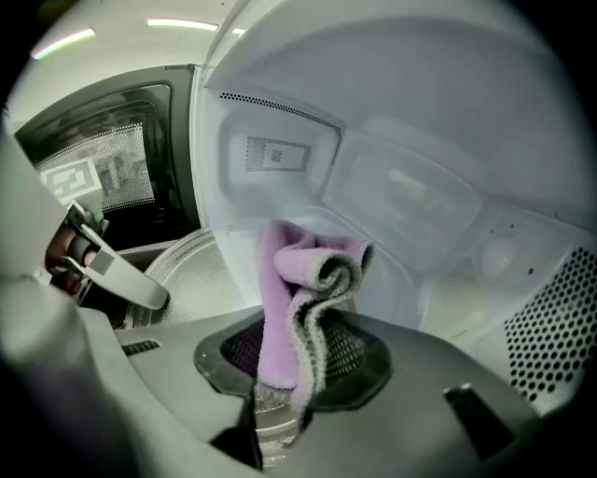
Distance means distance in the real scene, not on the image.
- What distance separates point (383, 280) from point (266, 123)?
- Straight line: 28.9 centimetres.
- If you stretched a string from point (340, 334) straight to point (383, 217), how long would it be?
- I get 24.8 centimetres.
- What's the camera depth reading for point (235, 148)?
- Around 17.6 centimetres.
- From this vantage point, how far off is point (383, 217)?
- Point (383, 217) sits about 25.2 centimetres away.
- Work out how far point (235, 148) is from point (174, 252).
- Best guess: 16.3 centimetres.
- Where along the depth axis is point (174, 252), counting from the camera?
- 13.9 centimetres.
